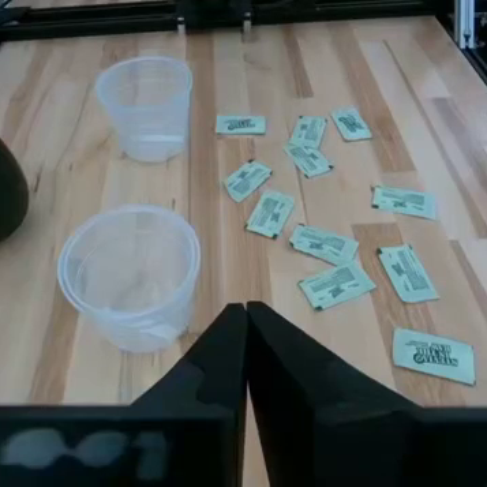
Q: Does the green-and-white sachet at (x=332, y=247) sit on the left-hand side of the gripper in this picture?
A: no
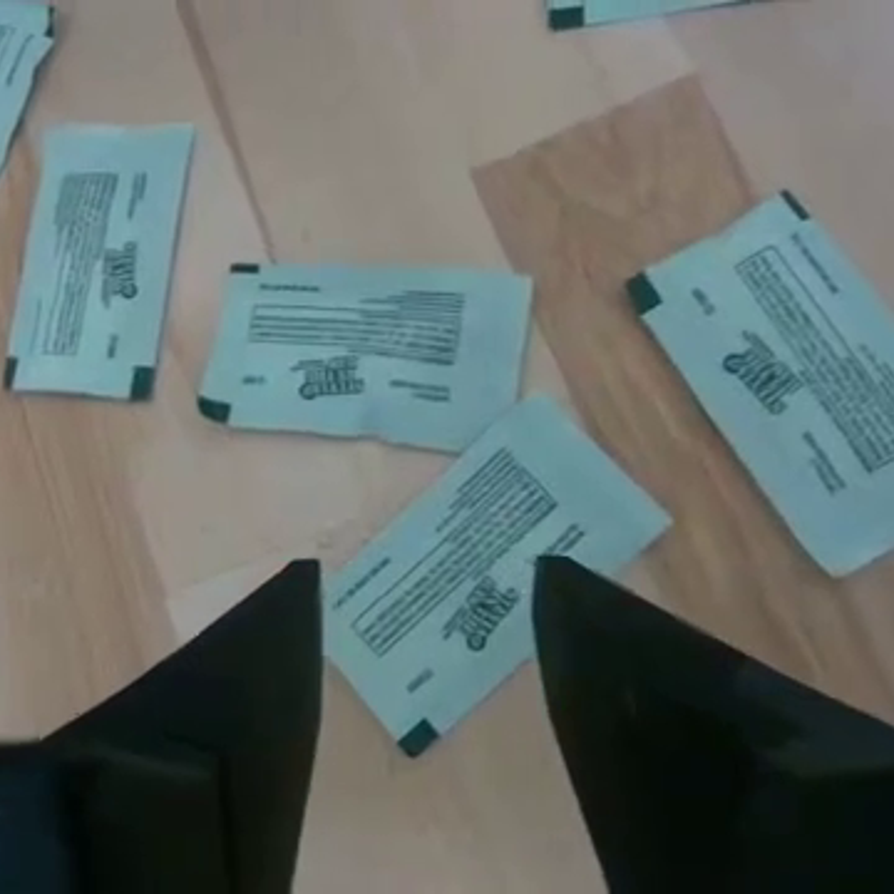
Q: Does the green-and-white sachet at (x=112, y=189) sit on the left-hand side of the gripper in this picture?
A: yes
